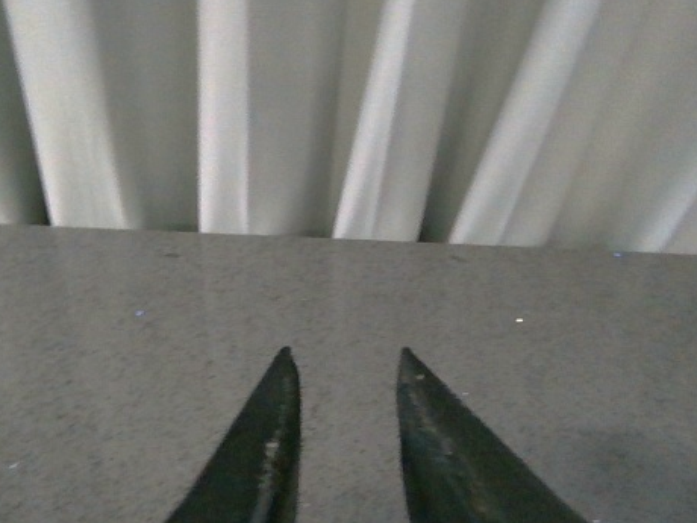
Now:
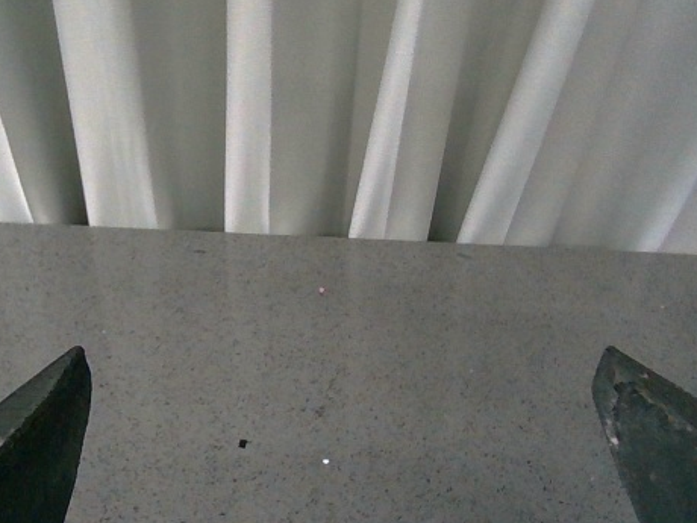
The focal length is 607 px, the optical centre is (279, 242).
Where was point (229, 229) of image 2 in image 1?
[204, 229]
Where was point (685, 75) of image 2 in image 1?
out of view
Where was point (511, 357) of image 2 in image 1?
[508, 376]
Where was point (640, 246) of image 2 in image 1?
[642, 246]
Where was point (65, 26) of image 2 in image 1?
[14, 8]
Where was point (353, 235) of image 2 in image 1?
[338, 235]
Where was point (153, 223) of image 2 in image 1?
[121, 223]
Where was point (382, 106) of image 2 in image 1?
[370, 99]
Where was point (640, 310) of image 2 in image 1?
[643, 319]
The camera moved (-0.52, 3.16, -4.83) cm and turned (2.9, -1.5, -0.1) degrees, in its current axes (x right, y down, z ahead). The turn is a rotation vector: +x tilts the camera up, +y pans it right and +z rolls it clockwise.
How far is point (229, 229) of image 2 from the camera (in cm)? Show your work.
Match in image 1: (204, 229)
Lens distortion: small
With the camera's turn undone = (204, 229) rotated by (-2.9, 1.5, 0.1) degrees = (220, 260)
Shift in y = 260 - 229 = 31 px
Pixels from centre = 260 - 242 = 18 px
Depth = (focal length * move down - pixels from centre * move ahead) / shift = (607 * 3.16 - 18 * (-4.83)) / 31 = (1918.12 - (-86.94)) / 31 = 2005.06 / 31 = 64.7 cm
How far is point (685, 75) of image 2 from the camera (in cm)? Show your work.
Match in image 1: out of view, so can't triangulate
Estimated depth: about 55.3 cm
